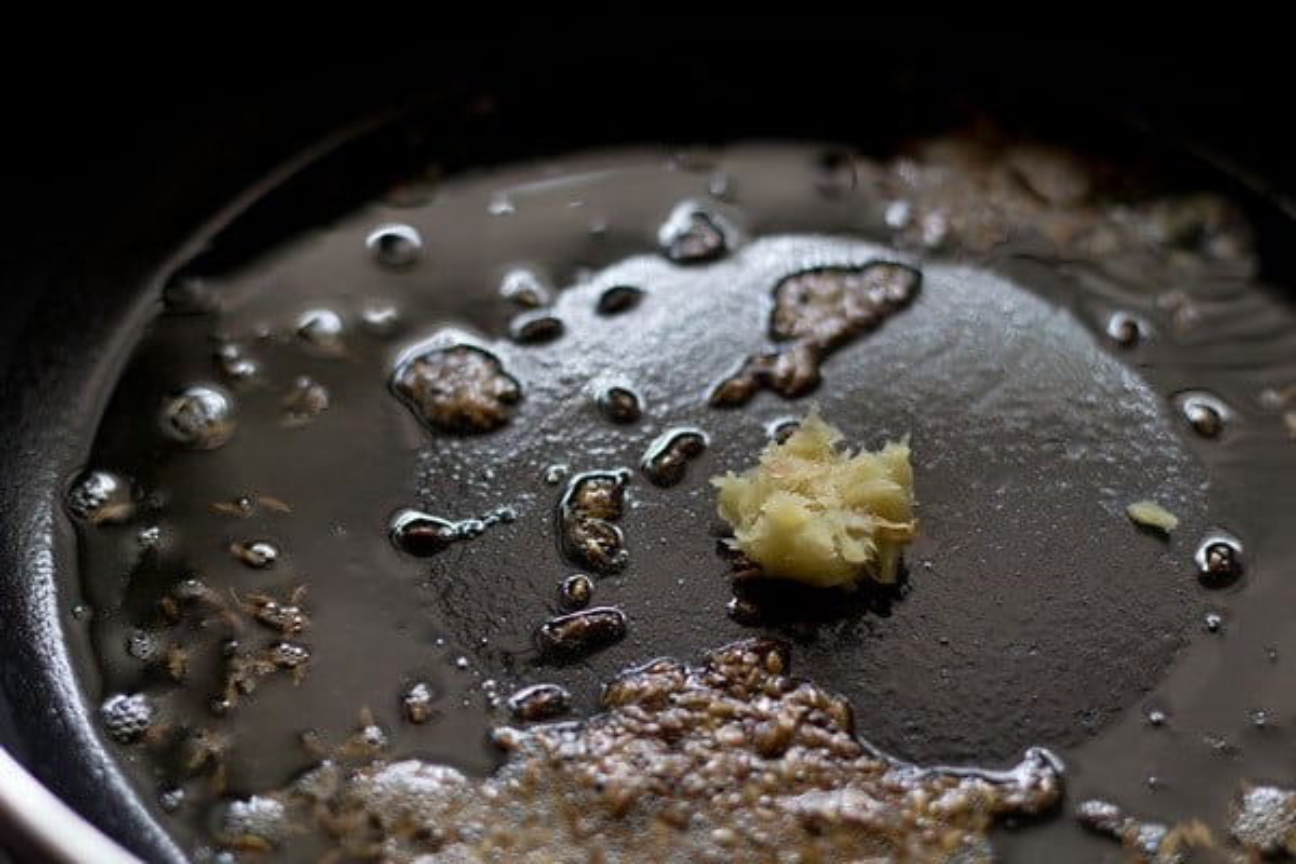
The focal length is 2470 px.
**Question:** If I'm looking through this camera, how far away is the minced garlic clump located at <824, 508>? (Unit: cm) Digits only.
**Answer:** 33.1

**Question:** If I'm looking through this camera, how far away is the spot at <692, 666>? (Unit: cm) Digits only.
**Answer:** 33.3

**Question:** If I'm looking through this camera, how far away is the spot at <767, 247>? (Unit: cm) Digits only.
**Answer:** 39.1

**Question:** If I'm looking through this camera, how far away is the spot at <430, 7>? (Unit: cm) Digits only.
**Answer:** 42.7

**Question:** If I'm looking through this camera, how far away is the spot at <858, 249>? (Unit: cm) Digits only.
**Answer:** 39.1

